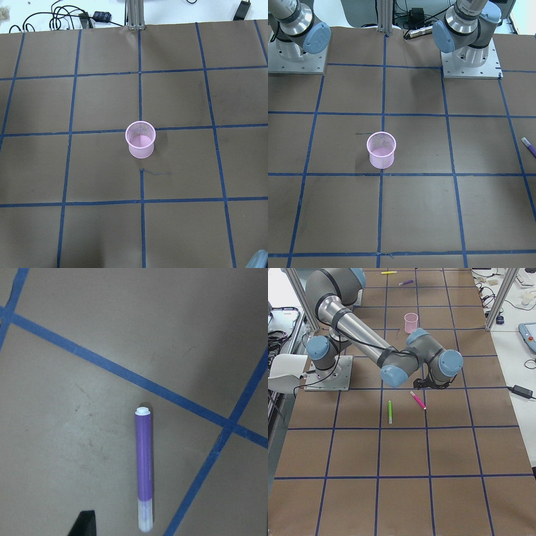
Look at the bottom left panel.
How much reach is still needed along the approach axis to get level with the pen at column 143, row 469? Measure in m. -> Estimated 0.13 m.
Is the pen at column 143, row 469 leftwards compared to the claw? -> yep
